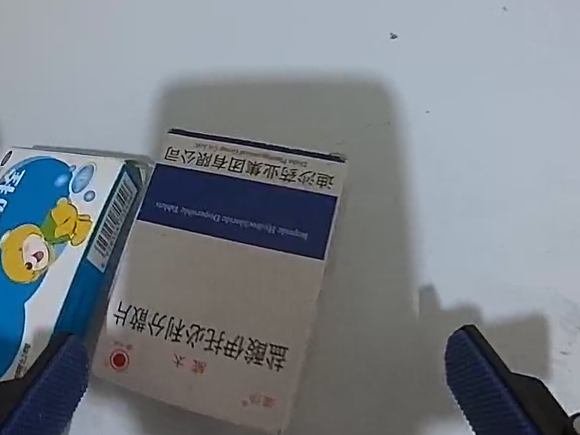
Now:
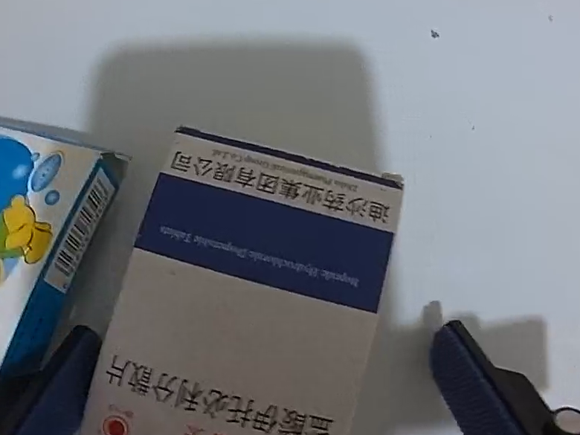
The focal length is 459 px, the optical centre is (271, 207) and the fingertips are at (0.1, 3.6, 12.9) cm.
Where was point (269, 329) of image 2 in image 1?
[236, 275]
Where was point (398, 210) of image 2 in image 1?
[340, 179]
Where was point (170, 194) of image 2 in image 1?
[163, 178]
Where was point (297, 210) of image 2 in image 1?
[259, 184]
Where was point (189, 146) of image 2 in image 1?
[178, 142]
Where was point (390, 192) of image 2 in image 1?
[335, 165]
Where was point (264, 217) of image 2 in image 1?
[233, 191]
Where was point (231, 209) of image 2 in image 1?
[209, 186]
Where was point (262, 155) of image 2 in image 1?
[233, 145]
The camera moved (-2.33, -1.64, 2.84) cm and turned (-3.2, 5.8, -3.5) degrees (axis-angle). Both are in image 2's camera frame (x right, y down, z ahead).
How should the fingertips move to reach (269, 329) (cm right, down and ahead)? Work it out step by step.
Same point in image 1: (236, 275)
Lens distortion: small
With the camera's turn undone = (236, 275) rotated by (3.2, -5.8, 3.5) degrees = (186, 246)
Shift in x = 186 - 269 = -83 px
Pixels from centre = 186 - 271 = -85 px
Depth = (focal length × move right - pixels from centre × move ahead) / shift = (459 × (-2.33) - (-85) × 2.84) / (-83) = (-1069.47 - (-241.4)) / (-83) = -828.07 / (-83) = 10.0 cm
Right of the camera = (x - centre x) × depth / focal length = (269 - 271) × 10.0 / 459 = 0.0 cm
Down from the camera = (y - centre y) × depth / focal length = (329 - 207) × 10.0 / 459 = 2.7 cm
Offset = (right, down, depth) - fingertips = (0.0, 2.7, 10.0) - (0.1, 3.6, 12.9) = (-0.1, -0.9, -2.9) cm
Between the fingers? maybe
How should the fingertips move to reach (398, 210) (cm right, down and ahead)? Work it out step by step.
Same point in image 1: (340, 179)
Lens distortion: small
With the camera's turn undone = (340, 179) rotated by (3.2, -5.8, 3.5) degrees = (296, 156)
Shift in x = 296 - 398 = -102 px
Pixels from centre = 296 - 271 = 25 px
Depth = (focal length × move right - pixels from centre × move ahead) / shift = (459 × (-2.33) - 25 × 2.84) / (-102) = (-1069.47 - 71) / (-102) = -1140.47 / (-102) = 11.2 cm
Right of the camera = (x - centre x) × depth / focal length = (398 - 271) × 11.2 / 459 = 3.1 cm
Down from the camera = (y - centre y) × depth / focal length = (210 - 207) × 11.2 / 459 = 0.1 cm
Offset = (right, down, depth) - fingertips = (3.1, 0.1, 11.2) - (0.1, 3.6, 12.9) = (3.0, -3.5, -1.7) cm
Between the fingers? no
